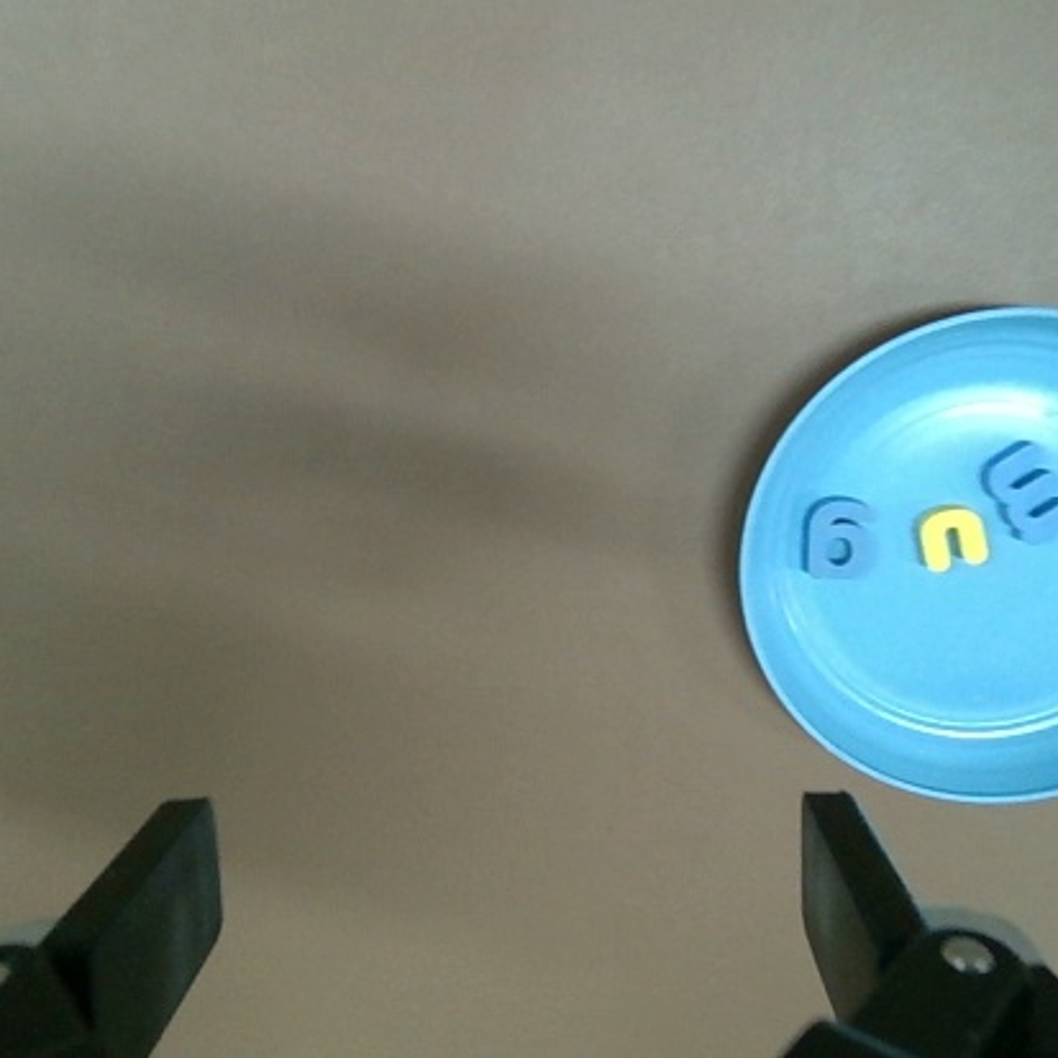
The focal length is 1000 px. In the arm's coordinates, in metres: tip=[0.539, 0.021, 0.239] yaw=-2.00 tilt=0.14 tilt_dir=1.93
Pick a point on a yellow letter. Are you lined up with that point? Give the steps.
Yellow letter: pixel (944, 526)
Spot straight below the gripper: (602, 469)
Gap right in the picture: about 0.132 m
Gap up in the picture: about -0.019 m
Picture right, in the arm's axes = (cos(yaw), sin(yaw)) = (cos(-2.00), sin(-2.00)) = (-0.416, -0.909)
Picture up, in the arm's axes = (-sin(yaw), cos(yaw)) = (0.909, -0.416)
Move = gap right * picture right + gap up * picture up = 0.132 * (-0.416, -0.909) + (-0.019) * (0.909, -0.416) = (-0.072, -0.112) m
New position = tip + move = (0.539, 0.021) + (-0.072, -0.112) = (0.467, -0.091) m
Distance to move = sqrt((-0.072)^2 + (-0.112)^2) = 0.133 m
Lined up (within 0.02 m)? 0.133 >= 0.02, so no
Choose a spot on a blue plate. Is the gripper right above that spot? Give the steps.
Blue plate: pixel (1013, 534)
Spot straight below the gripper: (602, 469)
Gap right in the picture: about 0.160 m
Gap up in the picture: about -0.023 m
Picture right, in the arm's axes = (cos(yaw), sin(yaw)) = (cos(-2.00), sin(-2.00)) = (-0.416, -0.909)
Picture up, in the arm's axes = (-sin(yaw), cos(yaw)) = (0.909, -0.416)
Move = gap right * picture right + gap up * picture up = 0.160 * (-0.416, -0.909) + (-0.023) * (0.909, -0.416) = (-0.087, -0.136) m
New position = tip + move = (0.539, 0.021) + (-0.087, -0.136) = (0.452, -0.115) m
Distance to move = sqrt((-0.087)^2 + (-0.136)^2) = 0.161 m
Lined up (within 0.02 m)? 0.161 >= 0.02, so no
